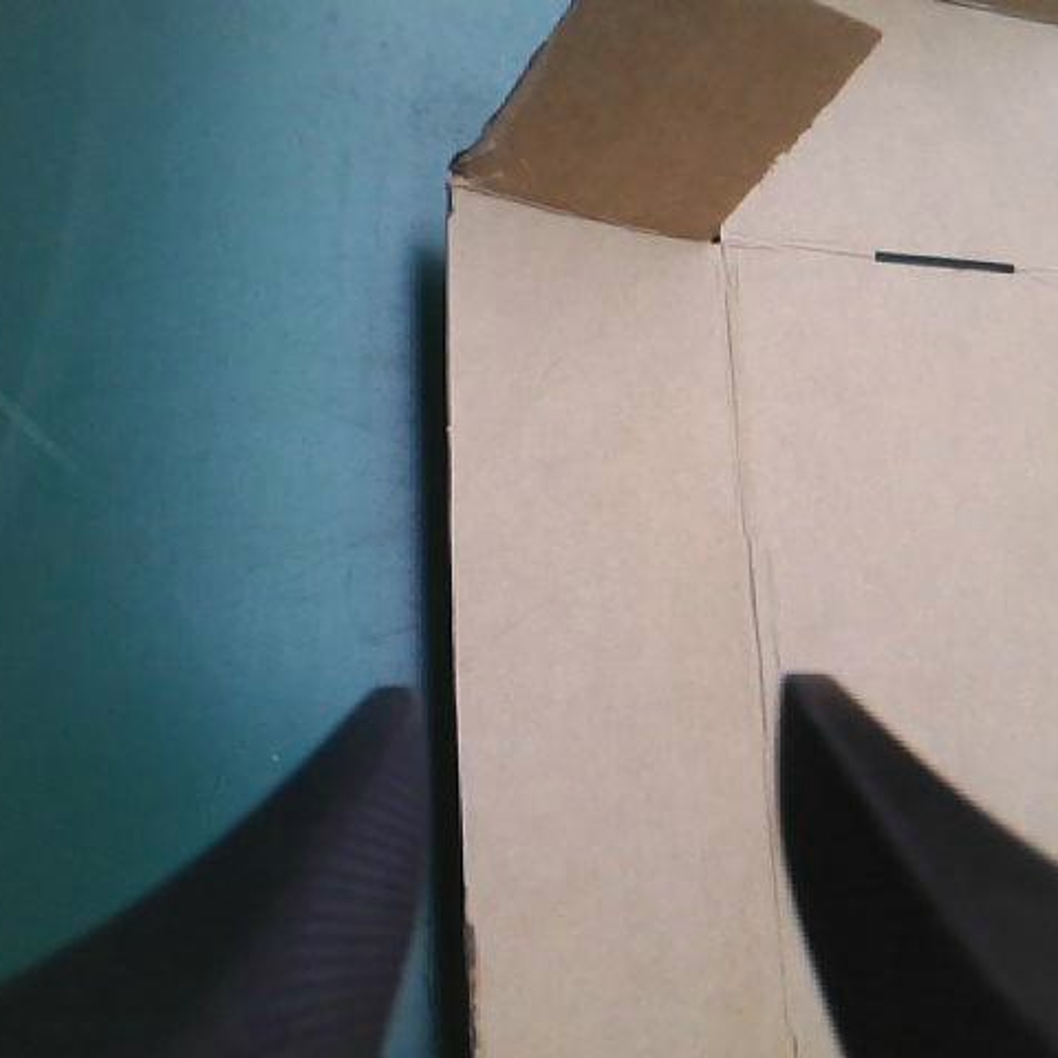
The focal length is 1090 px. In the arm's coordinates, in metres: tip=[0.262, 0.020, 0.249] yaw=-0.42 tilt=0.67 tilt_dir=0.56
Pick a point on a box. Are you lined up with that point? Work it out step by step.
Box: at (889, 488)
Going straight down, the gripper lands at: (320, 719)
Gap right in the picture: about 0.189 m
Gap up in the picture: about 0.069 m
Picture right, in the arm's axes = (cos(yaw), sin(yaw)) = (cos(-0.42), sin(-0.42)) = (0.913, -0.408)
Picture up, in the arm's axes = (-sin(yaw), cos(yaw)) = (0.408, 0.913)
Move = gap right * picture right + gap up * picture up = 0.189 * (0.913, -0.408) + 0.069 * (0.408, 0.913) = (0.201, -0.014) m
Target = tip + move = (0.262, 0.020) + (0.201, -0.014) = (0.463, 0.006) m
Distance to move = sqrt(0.201^2 + (-0.014)^2) = 0.201 m
Lined up (within 0.02 m)? 0.201 >= 0.02, so no
